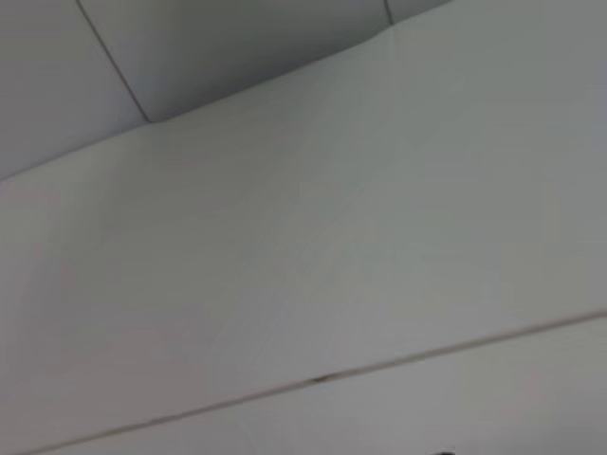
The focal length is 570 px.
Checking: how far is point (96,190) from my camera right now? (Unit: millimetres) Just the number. 765
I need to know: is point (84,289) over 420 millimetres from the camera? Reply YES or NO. YES
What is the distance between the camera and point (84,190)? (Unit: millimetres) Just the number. 783
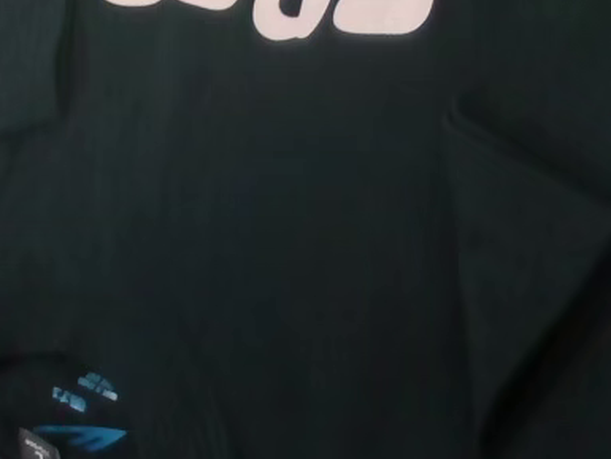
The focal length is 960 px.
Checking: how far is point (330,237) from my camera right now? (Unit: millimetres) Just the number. 279
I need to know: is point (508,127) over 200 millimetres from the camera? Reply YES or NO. YES
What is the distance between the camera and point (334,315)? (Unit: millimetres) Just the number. 270
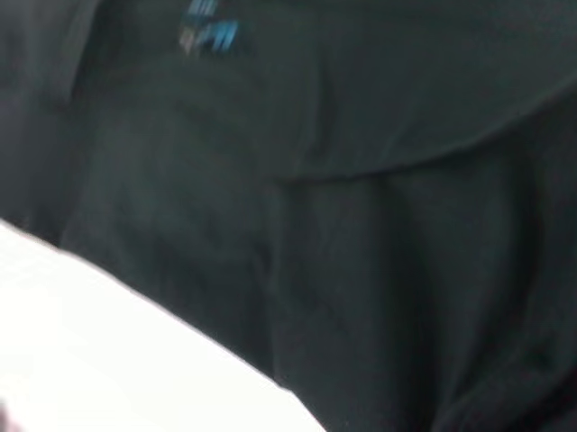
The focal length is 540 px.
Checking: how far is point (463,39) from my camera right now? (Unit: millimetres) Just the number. 238
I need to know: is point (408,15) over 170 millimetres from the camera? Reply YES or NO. YES
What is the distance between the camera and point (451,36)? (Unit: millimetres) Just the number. 242
